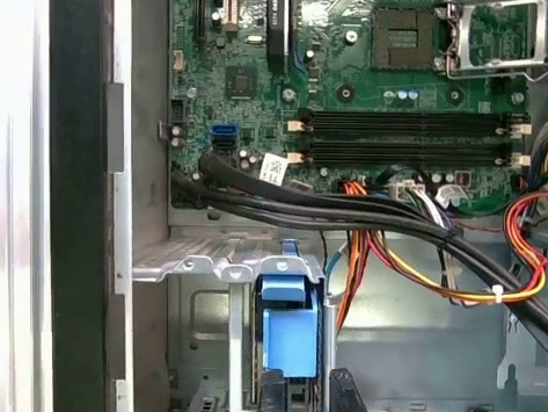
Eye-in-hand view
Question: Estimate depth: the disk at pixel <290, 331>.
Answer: Close to 17.8 centimetres.

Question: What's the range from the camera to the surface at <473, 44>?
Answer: That's 31.0 centimetres.

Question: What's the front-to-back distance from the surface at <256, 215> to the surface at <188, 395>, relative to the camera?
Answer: Around 8.5 centimetres deeper.

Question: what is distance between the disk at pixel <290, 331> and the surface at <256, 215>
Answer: Somewhere around 8.2 centimetres.

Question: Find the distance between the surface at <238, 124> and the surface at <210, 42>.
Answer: Best guess: 5.9 centimetres.

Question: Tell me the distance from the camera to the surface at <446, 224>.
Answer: I'd estimate 26.3 centimetres.

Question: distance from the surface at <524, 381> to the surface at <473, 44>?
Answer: Around 22.1 centimetres, point to point.

